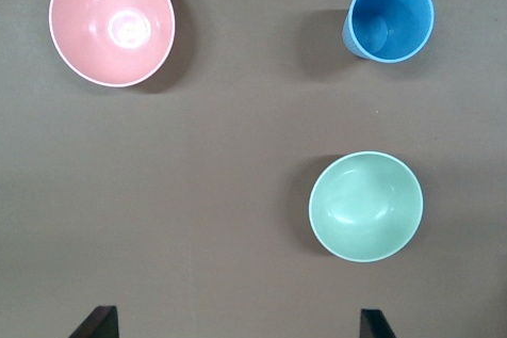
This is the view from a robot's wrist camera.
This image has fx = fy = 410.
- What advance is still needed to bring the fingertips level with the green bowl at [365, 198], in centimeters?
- 37.2 cm.
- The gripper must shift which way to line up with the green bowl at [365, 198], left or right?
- Right.
